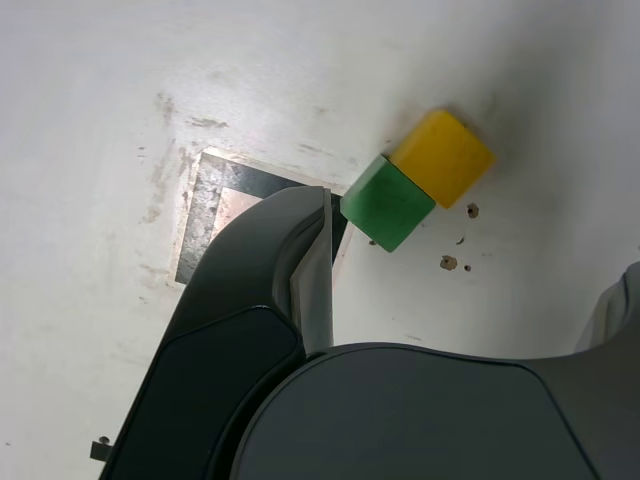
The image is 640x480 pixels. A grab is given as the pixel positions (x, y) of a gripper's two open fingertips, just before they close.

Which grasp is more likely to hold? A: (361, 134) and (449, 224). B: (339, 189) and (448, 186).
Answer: A

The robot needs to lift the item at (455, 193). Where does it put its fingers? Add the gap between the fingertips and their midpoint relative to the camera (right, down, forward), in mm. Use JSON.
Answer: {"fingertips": [[371, 139], [443, 217]], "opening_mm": 70, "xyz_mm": [59, -39, 250]}

